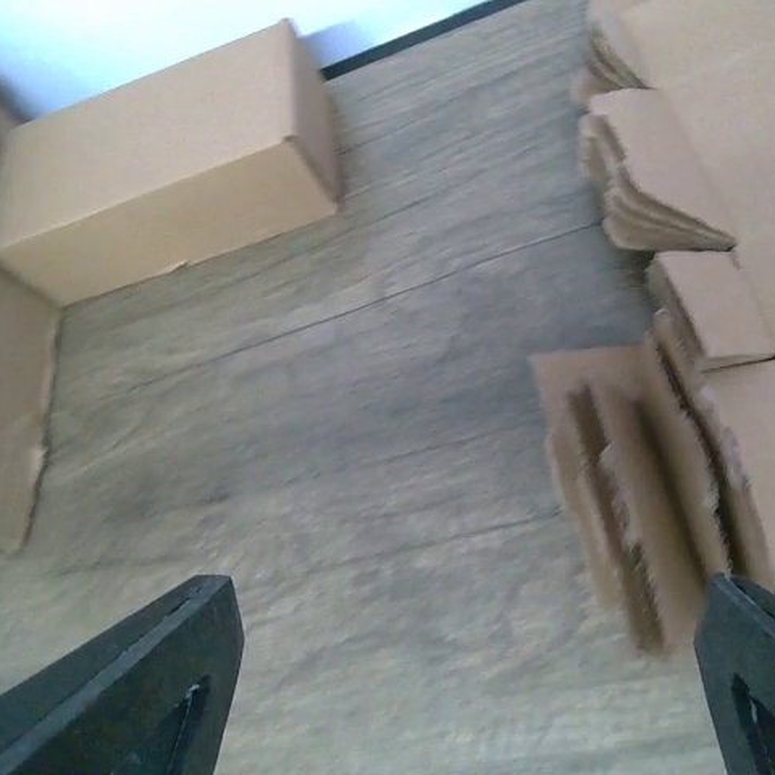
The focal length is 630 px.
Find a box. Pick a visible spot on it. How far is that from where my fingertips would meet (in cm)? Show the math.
Where the fingertips would meet: at (469, 614), depth ≈ 9.5 cm
Box: at (201, 160), depth ≈ 30.5 cm
Ahead = object depth − fingertip depth = 30.5 − 9.5 = 21.0 cm
Right of the fingertips ≈ -12.7 cm
Down from the fingertips ≈ -14.5 cm
Straight-line distance = √(ahead² + right² + down²) = √(21.0² + (-12.7)² + (-14.5)²) = 28.5 cm
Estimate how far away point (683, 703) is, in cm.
20.9
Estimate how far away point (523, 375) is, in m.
0.272
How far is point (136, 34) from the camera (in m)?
0.360
